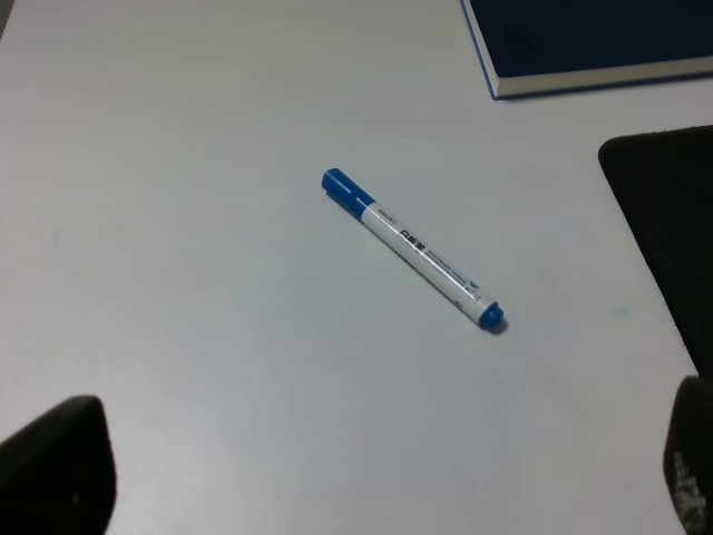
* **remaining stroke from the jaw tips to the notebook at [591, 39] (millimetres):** 405
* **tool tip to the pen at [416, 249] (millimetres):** 265
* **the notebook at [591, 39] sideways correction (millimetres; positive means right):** +160
